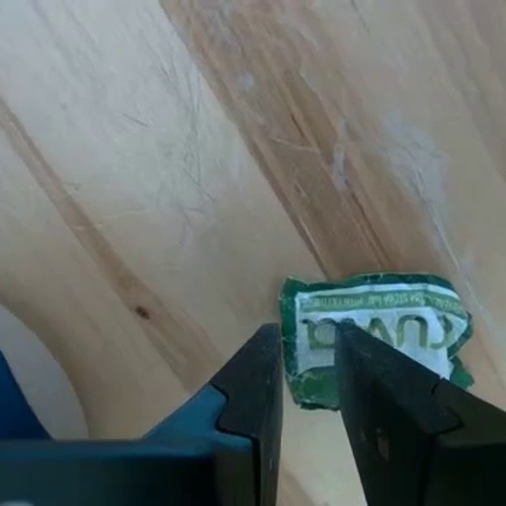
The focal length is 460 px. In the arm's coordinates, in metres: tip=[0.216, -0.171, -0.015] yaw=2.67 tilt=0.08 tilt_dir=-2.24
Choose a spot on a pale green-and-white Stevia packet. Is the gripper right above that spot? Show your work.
Pale green-and-white Stevia packet: at (404, 307)
Going straight down, the gripper lands at: (304, 338)
Error right in the picture ≈ 0.022 m
Error up in the picture ≈ 0.009 m
Picture right, in the arm's axes = (cos(yaw), sin(yaw)) = (cos(2.67), sin(2.67)) = (-0.891, 0.454)
Picture up, in the arm's axes = (-sin(yaw), cos(yaw)) = (-0.454, -0.891)
Move = error right × picture right + error up × picture up = 0.022 × (-0.891, 0.454) + 0.009 × (-0.454, -0.891) = (-0.024, 0.002) m
Goal = tip + move = (0.216, -0.171) + (-0.024, 0.002) = (0.192, -0.169) m
Length of the move = √((-0.024)² + 0.002²) = 0.024 m
Lined up (within 0.02 m)? 0.024 ≥ 0.02, so no
